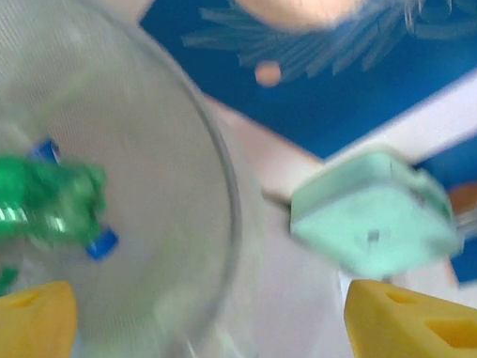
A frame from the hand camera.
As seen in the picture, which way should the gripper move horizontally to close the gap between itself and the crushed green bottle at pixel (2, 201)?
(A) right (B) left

B

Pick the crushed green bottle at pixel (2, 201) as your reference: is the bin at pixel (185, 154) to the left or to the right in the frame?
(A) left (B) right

B

